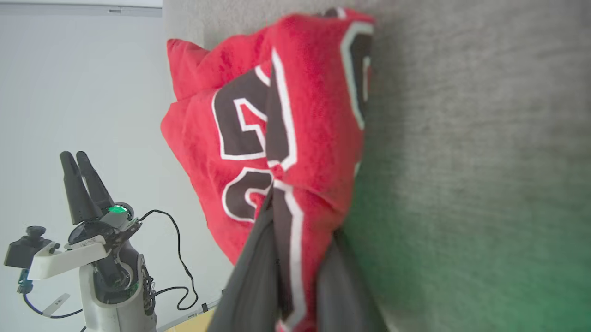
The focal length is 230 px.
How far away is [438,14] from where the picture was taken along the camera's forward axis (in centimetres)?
5.6

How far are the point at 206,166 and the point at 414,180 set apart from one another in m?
0.11

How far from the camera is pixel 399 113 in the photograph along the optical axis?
72mm

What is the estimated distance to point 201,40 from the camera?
22.0 cm

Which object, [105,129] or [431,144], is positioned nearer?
[431,144]

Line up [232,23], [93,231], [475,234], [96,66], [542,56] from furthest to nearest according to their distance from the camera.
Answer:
[96,66] > [93,231] > [232,23] > [475,234] > [542,56]

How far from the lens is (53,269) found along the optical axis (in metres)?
0.21

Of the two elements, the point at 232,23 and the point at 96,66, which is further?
the point at 96,66

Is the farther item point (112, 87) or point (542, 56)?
point (112, 87)

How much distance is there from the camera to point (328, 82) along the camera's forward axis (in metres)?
0.06

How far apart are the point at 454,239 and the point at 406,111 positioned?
0.143ft

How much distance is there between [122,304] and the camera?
257 mm

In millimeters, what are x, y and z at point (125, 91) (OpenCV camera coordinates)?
(-502, -216, 658)

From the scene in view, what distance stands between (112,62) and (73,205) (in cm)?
59.6

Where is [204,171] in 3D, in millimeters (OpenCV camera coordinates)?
(-56, 5, 140)

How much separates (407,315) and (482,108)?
0.277 feet

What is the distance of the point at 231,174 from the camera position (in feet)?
0.37

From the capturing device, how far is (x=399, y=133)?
0.07 meters

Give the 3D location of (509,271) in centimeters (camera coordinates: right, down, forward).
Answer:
(6.0, 3.0, 6.0)

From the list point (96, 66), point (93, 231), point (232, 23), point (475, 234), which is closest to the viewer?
point (475, 234)

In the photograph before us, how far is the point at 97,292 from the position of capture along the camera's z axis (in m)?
0.25

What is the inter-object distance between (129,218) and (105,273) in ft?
0.22

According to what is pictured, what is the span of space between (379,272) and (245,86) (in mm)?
96
